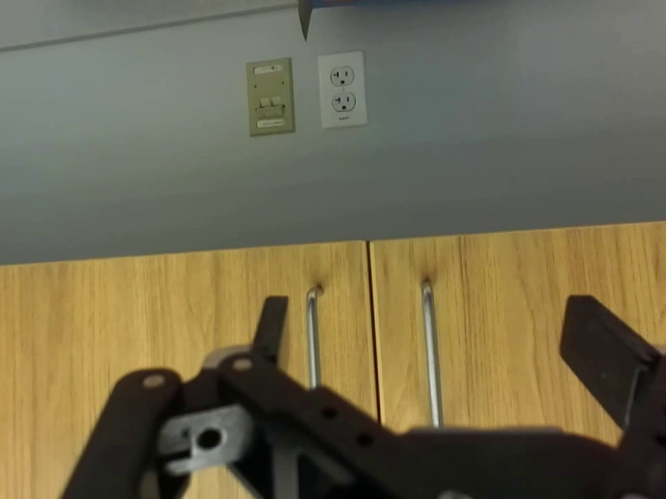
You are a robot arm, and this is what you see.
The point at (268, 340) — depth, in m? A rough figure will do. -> 0.13 m
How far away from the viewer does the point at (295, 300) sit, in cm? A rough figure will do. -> 37 cm
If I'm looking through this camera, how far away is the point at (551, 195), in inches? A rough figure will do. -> 28 in
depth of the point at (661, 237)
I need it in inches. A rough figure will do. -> 13 in
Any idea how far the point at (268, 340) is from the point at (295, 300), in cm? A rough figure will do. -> 25 cm
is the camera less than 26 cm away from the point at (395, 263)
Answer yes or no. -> no
